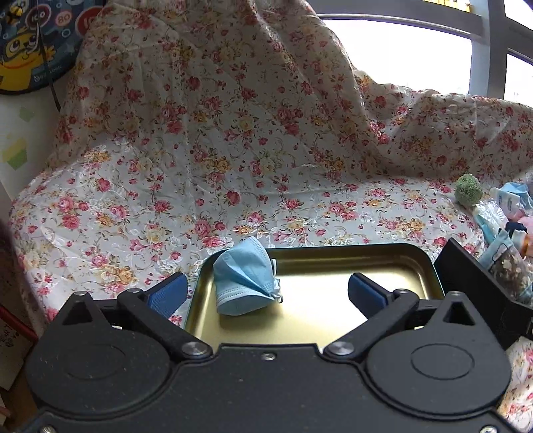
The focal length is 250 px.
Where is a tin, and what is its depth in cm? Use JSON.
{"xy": [416, 262], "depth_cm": 29.3}
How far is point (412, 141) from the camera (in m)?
0.454
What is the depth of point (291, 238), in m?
0.385
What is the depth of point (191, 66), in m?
0.380
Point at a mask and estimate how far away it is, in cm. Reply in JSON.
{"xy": [245, 279], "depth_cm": 27.5}
